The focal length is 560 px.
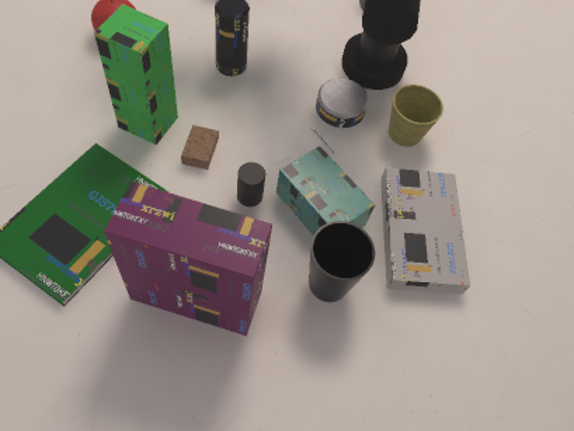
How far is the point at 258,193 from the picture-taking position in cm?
80.6

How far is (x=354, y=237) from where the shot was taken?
28.66 inches

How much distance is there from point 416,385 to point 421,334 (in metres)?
0.068

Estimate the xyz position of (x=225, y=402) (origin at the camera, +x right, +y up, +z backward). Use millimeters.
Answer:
(-76, -228, -701)

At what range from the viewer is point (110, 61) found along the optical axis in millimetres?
740

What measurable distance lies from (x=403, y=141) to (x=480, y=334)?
1.050 ft

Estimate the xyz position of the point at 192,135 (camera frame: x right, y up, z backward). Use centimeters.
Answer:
(-14.5, 12.3, -85.8)

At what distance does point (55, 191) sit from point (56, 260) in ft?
0.353

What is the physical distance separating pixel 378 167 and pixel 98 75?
0.486 metres

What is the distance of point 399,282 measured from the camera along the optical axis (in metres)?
0.773

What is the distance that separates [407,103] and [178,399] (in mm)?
566

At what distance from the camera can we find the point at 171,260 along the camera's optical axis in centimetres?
59.0

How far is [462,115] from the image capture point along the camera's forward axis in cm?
96.2

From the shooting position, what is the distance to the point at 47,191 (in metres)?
0.798

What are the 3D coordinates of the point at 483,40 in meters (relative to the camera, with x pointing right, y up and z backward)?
(0.378, 0.338, -1.059)

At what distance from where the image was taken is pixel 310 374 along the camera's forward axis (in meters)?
0.727

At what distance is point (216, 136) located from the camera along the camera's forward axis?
0.866 meters

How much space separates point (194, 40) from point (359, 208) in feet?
1.488
